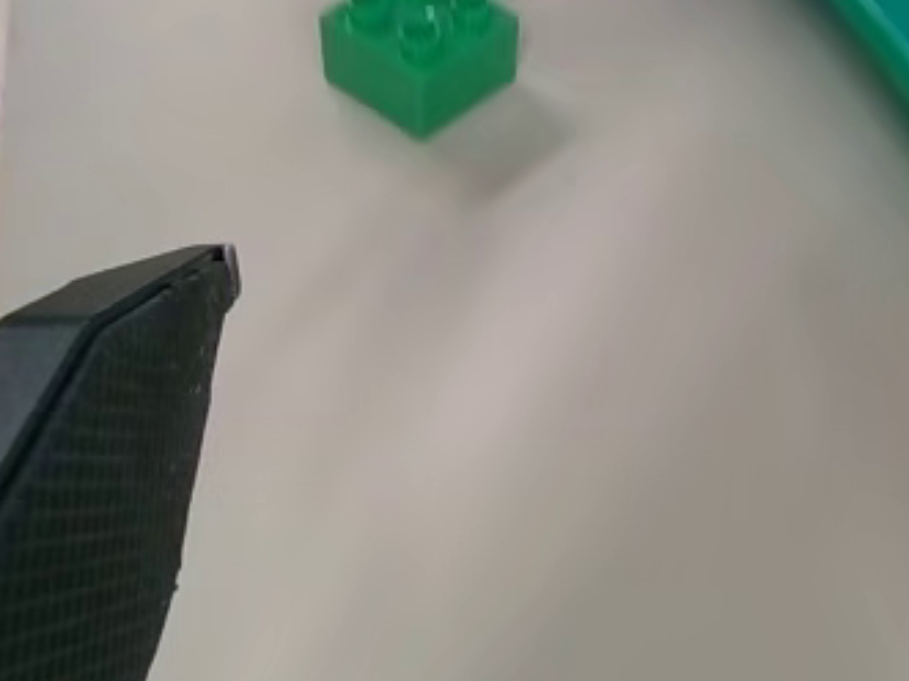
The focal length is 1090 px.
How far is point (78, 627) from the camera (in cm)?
6.7
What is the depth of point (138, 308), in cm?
8.1
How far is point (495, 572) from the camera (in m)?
0.180
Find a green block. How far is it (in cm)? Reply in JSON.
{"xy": [421, 42], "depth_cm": 24.4}
